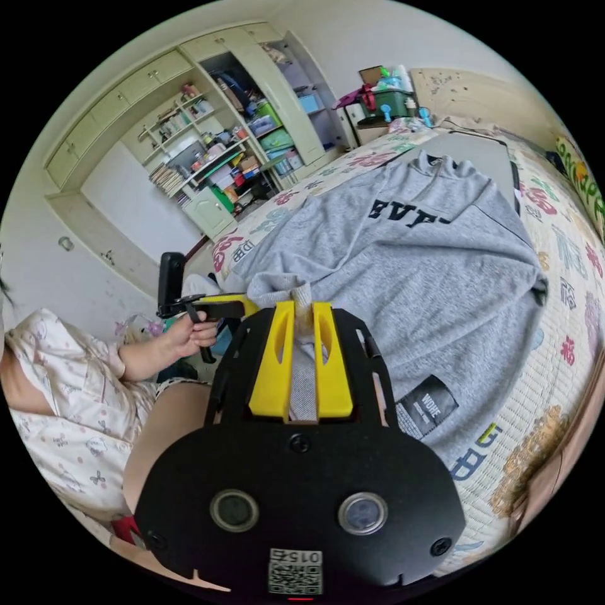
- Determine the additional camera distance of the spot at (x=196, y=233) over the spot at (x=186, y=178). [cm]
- 98.9 centimetres
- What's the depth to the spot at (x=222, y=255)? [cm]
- 71.6 centimetres
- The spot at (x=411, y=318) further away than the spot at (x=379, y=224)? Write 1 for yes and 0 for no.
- 0
